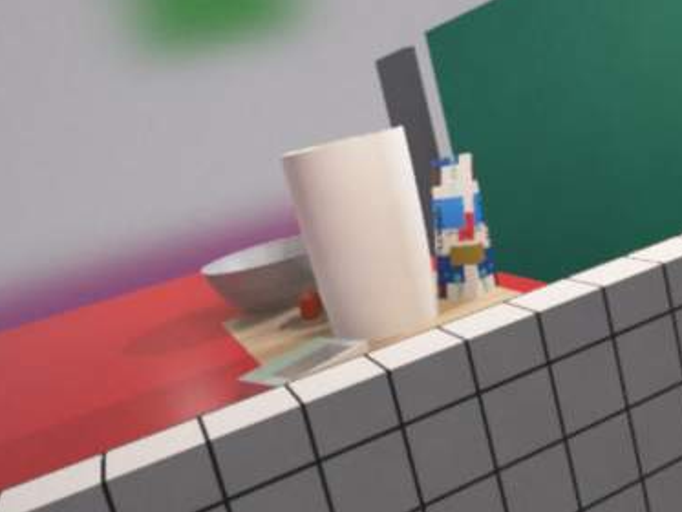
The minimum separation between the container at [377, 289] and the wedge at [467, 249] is 1.3 centimeters.
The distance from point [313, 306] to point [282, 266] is 7.5 centimeters.
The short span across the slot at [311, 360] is 3.6 centimeters.
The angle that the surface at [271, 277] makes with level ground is 70°.
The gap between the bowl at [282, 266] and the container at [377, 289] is 10.1 centimeters.
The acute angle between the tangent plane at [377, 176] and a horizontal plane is 89°.
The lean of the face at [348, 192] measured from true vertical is 1°.
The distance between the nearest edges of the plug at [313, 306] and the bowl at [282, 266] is 2.3 centimeters.
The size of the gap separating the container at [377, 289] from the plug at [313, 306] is 5.3 centimeters.
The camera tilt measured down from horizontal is 10°.
